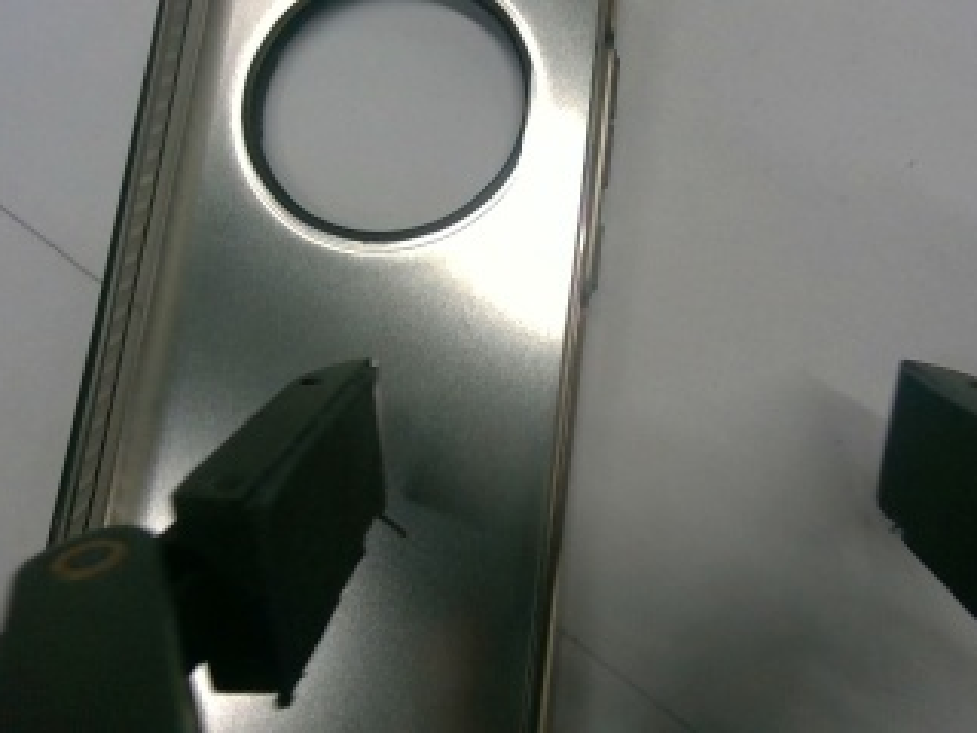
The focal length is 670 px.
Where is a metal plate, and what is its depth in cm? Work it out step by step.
Location: (254, 297)
Opposite edges: (95, 327), (571, 384)
Apparent size = √((571 - 95)² + (384 - 327)²) = 479 px
True size ≈ 8.4 cm
Distance = focal length · true size / apparent size = 670 · 8.4 / 479 = 11.7 cm
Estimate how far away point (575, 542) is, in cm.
10.9
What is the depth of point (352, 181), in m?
0.120
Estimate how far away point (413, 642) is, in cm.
10.7
